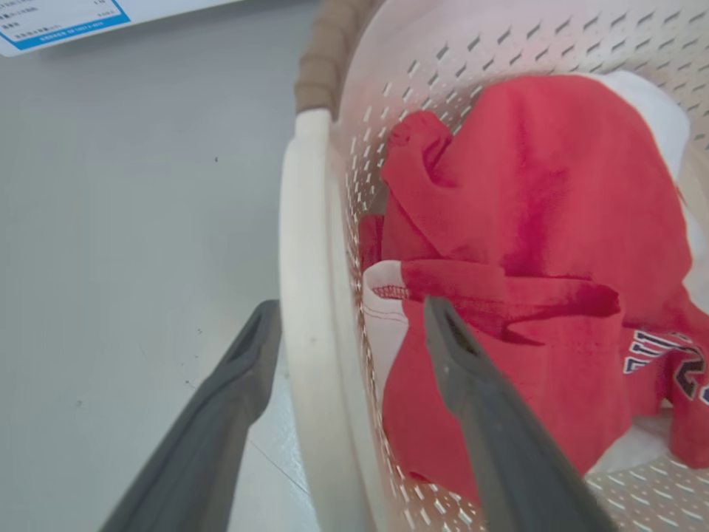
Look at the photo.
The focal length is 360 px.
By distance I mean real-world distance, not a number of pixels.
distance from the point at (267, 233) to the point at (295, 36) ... 132mm
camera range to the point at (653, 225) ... 161mm
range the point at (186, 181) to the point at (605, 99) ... 233mm
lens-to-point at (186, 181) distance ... 231mm
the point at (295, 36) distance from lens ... 230mm
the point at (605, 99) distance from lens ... 149mm
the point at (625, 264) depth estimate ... 163mm
